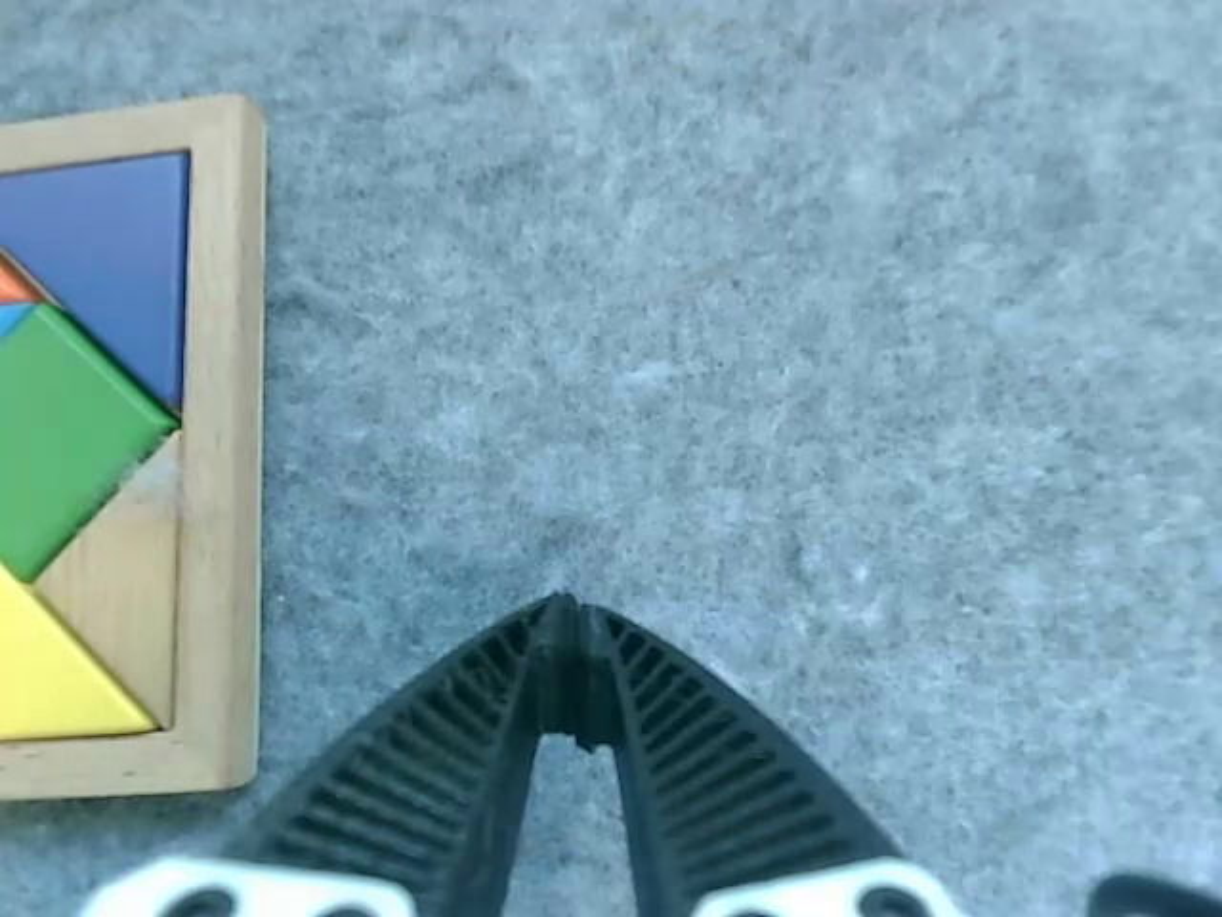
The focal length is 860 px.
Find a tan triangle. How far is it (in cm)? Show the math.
Location: (111, 583)
Edge pixels: (41, 575), (176, 578)
Size in pixels = sqrt((176 - 41)^2 + (578 - 575)^2) = 135 px
Real size ≈ 2.3 cm
Distance = focal length * real size / size in pixels = 860 * 2.3 / 135 = 14.7 cm
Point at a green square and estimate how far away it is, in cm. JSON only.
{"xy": [79, 425], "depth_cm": 14.6}
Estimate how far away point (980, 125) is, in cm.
14.8
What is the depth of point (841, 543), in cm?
13.8
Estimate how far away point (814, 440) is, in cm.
14.2
